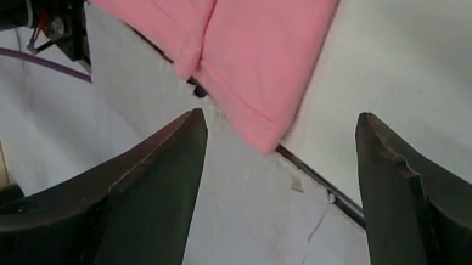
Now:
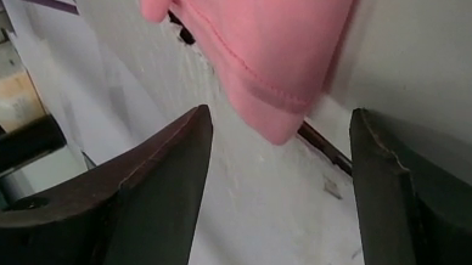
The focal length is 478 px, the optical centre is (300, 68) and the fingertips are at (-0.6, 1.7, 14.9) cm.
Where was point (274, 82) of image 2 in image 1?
[265, 113]
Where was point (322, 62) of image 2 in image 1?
[295, 102]
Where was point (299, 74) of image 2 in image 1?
[281, 108]
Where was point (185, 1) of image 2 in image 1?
[206, 67]
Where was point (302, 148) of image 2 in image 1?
[277, 160]
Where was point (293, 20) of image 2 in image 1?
[281, 75]
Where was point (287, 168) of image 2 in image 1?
[266, 178]
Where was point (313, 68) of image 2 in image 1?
[289, 105]
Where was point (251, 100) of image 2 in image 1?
[248, 127]
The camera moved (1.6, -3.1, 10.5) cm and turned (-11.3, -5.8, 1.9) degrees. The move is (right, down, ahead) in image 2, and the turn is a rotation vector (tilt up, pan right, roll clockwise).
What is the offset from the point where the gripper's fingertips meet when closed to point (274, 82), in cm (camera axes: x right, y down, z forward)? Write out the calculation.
In image 1: (265, 113)
Lens distortion: small
Corrected for the turn = (265, 113) rotated by (11.3, 5.8, -1.9) degrees = (314, 19)
Shift in y = 19 - 82 = -63 px
Pixels from centre = 19 - 68 = -49 px
Depth = (focal length * move down - pixels from centre * move ahead) / shift = (478 * (-3.1) - (-49) * 10.5) / (-63) = (-1481.8 - (-514.5)) / (-63) = -967.3 / (-63) = 15.4 cm
Right of the camera = (x - centre x) * depth / focal length = (274 - 300) * 15.4 / 478 = -0.8 cm
Down from the camera = (y - centre y) * depth / focal length = (82 - 68) * 15.4 / 478 = 0.5 cm
Offset = (right, down, depth) - fingertips = (-0.8, 0.5, 15.4) - (-0.6, 1.7, 14.9) = (-0.2, -1.2, 0.5) cm
If I closed now, would that point be between the fingertips? maybe
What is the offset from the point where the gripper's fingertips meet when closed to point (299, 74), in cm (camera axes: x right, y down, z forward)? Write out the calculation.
In image 1: (281, 108)
Lens distortion: small
Corrected for the turn = (281, 108) rotated by (11.3, 5.8, -1.9) degrees = (329, 13)
Shift in y = 13 - 74 = -61 px
Pixels from centre = 13 - 68 = -55 px
Depth = (focal length * move down - pixels from centre * move ahead) / shift = (478 * (-3.1) - (-55) * 10.5) / (-61) = (-1481.8 - (-577.5)) / (-61) = -904.3 / (-61) = 14.8 cm
Right of the camera = (x - centre x) * depth / focal length = (299 - 300) * 14.8 / 478 = 0.0 cm
Down from the camera = (y - centre y) * depth / focal length = (74 - 68) * 14.8 / 478 = 0.2 cm
Offset = (right, down, depth) - fingertips = (0.0, 0.2, 14.8) - (-0.6, 1.7, 14.9) = (0.6, -1.5, -0.1) cm
If I closed now, would that point be between the fingertips? maybe
